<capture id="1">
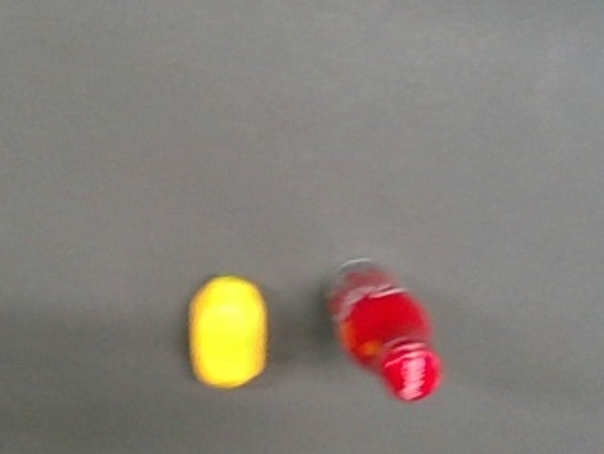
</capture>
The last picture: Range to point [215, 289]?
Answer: approx. 19.7in
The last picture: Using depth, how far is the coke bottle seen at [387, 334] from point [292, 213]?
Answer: approx. 6.3in
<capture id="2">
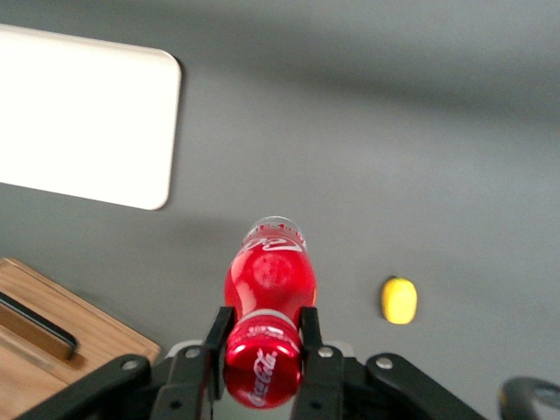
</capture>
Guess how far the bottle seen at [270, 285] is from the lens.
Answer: approx. 5.7in
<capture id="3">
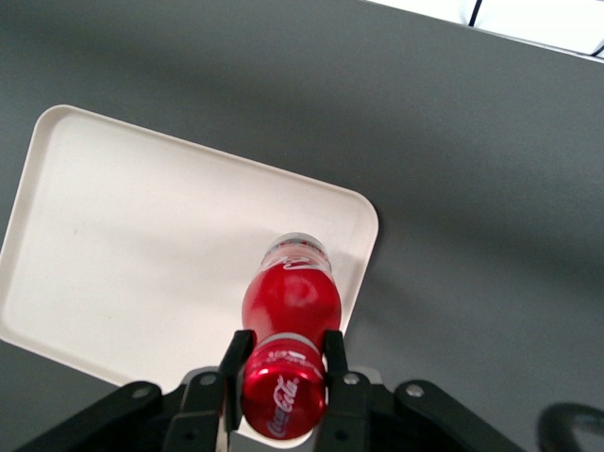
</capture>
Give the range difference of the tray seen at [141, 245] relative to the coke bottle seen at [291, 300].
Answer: approx. 9.0in
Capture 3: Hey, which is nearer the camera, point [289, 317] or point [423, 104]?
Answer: point [289, 317]
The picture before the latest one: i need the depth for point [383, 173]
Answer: approx. 21.9in
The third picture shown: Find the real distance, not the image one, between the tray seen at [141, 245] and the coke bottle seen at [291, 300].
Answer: approx. 11.1in
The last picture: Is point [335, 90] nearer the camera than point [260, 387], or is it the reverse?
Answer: point [260, 387]
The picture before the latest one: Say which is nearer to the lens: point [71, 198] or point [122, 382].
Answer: point [122, 382]
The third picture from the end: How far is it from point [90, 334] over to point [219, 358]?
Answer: approx. 4.2in
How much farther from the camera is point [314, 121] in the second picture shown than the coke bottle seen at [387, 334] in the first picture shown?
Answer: 6.3in
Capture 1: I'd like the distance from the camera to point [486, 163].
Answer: approx. 21.0in
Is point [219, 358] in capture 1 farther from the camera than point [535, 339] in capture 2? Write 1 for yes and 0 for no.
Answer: 0
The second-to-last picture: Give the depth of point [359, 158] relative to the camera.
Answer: approx. 21.9in
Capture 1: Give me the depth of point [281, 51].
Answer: approx. 20.1in
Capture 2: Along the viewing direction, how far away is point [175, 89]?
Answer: approx. 21.9in
